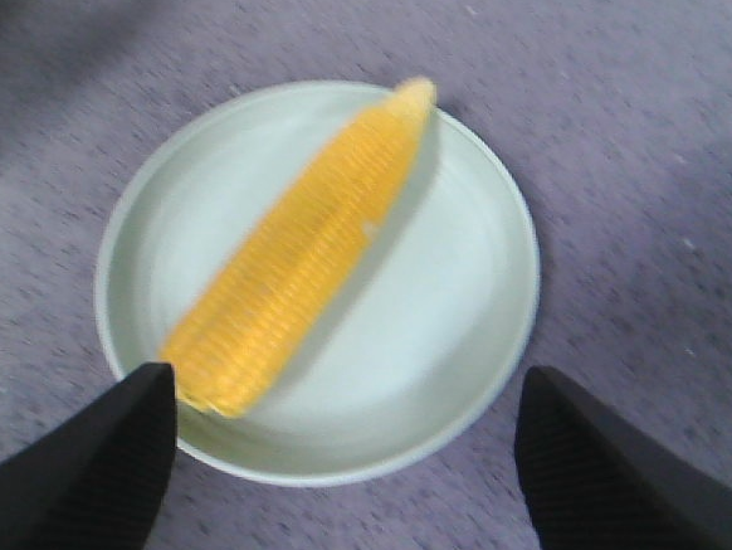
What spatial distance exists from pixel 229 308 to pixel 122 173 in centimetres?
13.3

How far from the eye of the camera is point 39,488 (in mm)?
73

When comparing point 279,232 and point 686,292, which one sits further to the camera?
point 686,292

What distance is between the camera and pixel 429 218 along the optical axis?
0.308 metres

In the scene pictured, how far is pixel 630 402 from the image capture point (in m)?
0.280

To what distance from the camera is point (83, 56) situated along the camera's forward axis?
36.1cm

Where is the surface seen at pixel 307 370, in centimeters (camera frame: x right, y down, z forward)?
(-2.6, 4.3, 28.2)

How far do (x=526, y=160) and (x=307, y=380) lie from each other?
0.527ft

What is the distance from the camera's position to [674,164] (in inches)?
12.76

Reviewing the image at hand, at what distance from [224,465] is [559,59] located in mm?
276

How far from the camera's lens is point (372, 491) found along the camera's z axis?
26.8 centimetres

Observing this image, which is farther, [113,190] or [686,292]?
[113,190]

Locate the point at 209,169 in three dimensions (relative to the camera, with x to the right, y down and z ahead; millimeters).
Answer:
(-80, -54, 313)

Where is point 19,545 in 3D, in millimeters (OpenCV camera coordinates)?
(-35, 28, 64)

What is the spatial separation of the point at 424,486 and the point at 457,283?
3.60 inches

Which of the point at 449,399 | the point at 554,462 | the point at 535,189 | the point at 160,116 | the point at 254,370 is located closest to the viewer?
the point at 554,462

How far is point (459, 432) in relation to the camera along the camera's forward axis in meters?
0.276

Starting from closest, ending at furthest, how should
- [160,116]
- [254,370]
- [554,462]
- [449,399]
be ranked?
[554,462] < [254,370] < [449,399] < [160,116]

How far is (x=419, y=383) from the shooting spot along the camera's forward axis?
0.277 m

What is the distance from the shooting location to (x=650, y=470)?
83mm

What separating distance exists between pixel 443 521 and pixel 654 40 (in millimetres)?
285

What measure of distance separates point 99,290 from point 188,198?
0.063 m
